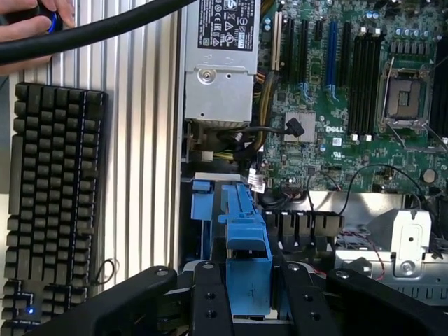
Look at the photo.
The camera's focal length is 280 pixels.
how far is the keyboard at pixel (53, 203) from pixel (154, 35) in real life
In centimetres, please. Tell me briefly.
About 29.4 centimetres apart.
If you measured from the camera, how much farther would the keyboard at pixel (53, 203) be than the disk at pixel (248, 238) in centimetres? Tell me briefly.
28.6 centimetres.
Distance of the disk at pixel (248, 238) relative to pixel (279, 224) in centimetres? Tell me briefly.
My estimate is 24.6 centimetres.
